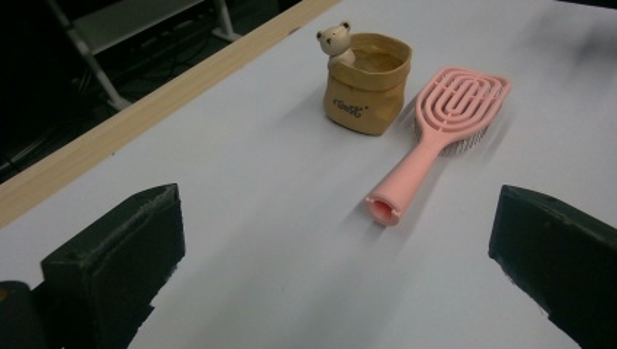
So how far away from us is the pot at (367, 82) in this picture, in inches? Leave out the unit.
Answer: 11.1
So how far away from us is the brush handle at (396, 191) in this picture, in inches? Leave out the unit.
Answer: 9.6
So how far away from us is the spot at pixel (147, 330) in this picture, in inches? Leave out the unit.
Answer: 8.9
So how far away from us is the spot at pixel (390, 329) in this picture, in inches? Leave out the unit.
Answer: 8.5
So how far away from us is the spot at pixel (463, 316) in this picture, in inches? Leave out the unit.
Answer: 8.5
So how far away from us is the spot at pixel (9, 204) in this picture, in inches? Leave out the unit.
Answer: 13.4
